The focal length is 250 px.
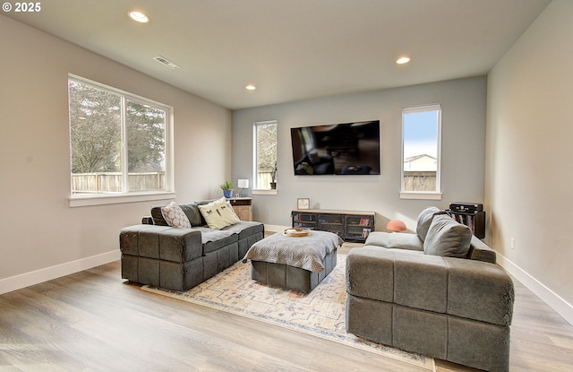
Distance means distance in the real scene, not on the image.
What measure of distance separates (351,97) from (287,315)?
4.11m

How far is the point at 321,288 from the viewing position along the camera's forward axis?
105 inches

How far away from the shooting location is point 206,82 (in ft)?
14.0

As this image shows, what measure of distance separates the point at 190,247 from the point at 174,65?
8.76ft

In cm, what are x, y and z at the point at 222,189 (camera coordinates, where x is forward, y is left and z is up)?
(541, 139, -8)

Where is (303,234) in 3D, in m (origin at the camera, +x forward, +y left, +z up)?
(3.04, -0.20, -0.59)

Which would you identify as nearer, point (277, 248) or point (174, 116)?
point (277, 248)

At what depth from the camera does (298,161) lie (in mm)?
5273

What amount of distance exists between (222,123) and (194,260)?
3.81 metres

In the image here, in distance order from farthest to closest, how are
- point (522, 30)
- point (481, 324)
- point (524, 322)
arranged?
point (522, 30)
point (524, 322)
point (481, 324)

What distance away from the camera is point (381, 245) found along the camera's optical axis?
8.61 feet

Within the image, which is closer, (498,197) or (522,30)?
(522,30)

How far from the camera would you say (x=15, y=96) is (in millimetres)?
2623

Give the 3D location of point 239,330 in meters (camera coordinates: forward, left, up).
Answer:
(1.93, 0.36, -1.11)

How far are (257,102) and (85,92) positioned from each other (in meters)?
2.97

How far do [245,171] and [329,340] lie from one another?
14.7 feet

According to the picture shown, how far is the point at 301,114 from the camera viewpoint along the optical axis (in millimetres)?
5281

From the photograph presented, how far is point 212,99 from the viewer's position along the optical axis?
16.9 feet

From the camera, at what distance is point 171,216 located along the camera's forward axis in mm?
3047

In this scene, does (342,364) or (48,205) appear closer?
(342,364)

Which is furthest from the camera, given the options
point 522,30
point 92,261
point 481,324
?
point 92,261

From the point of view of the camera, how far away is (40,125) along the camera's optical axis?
282 centimetres

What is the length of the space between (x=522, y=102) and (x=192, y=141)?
498cm
